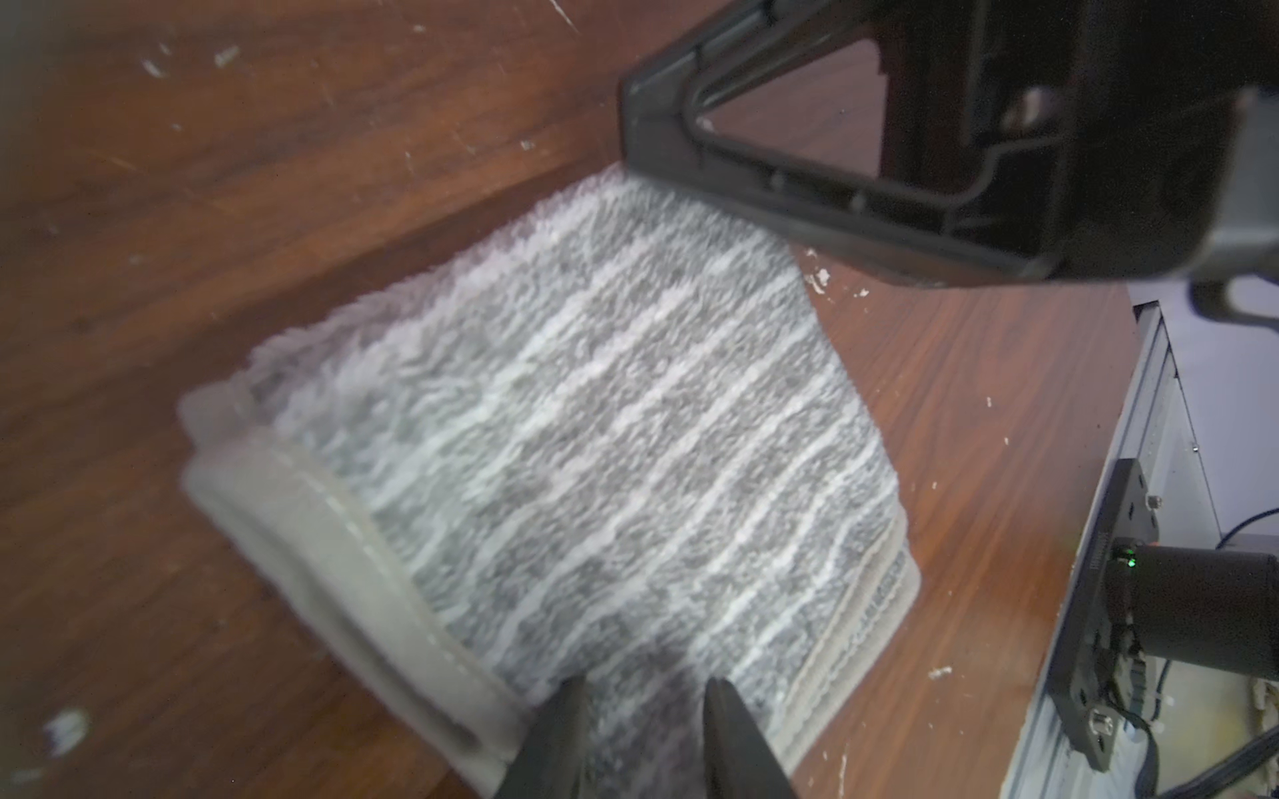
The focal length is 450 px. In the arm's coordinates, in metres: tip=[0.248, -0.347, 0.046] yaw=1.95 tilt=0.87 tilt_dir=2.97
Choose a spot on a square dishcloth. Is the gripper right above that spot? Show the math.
Square dishcloth: at (554, 427)
Spot straight below the gripper: (639, 671)
Offset right in the picture ≈ -0.024 m
Offset up in the picture ≈ 0.046 m
Picture right, in the arm's axes = (cos(yaw), sin(yaw)) = (cos(1.95), sin(1.95)) = (-0.370, 0.929)
Picture up, in the arm's axes = (-sin(yaw), cos(yaw)) = (-0.929, -0.370)
Move = offset right × picture right + offset up × picture up = -0.024 × (-0.370, 0.929) + 0.046 × (-0.929, -0.370) = (-0.034, -0.039) m
Target = tip + move = (0.248, -0.347) + (-0.034, -0.039) = (0.214, -0.386) m
Distance to move = √((-0.034)² + (-0.039)²) = 0.052 m
Lined up (within 0.02 m)? 0.052 ≥ 0.02, so no
